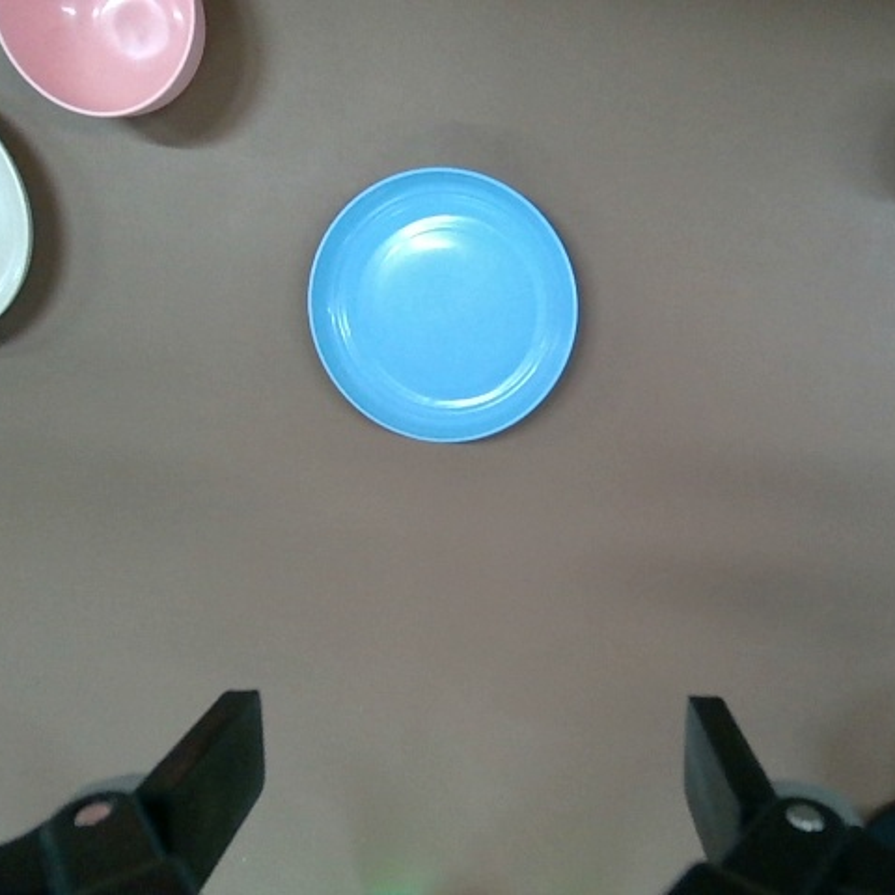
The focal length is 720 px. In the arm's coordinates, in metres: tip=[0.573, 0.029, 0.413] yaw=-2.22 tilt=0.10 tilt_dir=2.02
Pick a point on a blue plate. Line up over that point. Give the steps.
Blue plate: pixel (442, 293)
Where the gripper would land: (534, 417)
Gap right in the picture ≈ -0.068 m
Gap up in the picture ≈ 0.096 m
Picture right, in the arm's axes = (cos(yaw), sin(yaw)) = (cos(-2.22), sin(-2.22)) = (-0.605, -0.797)
Picture up, in the arm's axes = (-sin(yaw), cos(yaw)) = (0.797, -0.605)
Move = gap right * picture right + gap up * picture up = -0.068 * (-0.605, -0.797) + 0.096 * (0.797, -0.605) = (0.118, -0.004) m
New position = tip + move = (0.573, 0.029) + (0.118, -0.004) = (0.691, 0.025) m
Distance to move = sqrt(0.118^2 + (-0.004)^2) = 0.118 m
Lined up before moving (within 0.02 m)? 0.118 >= 0.02, so no
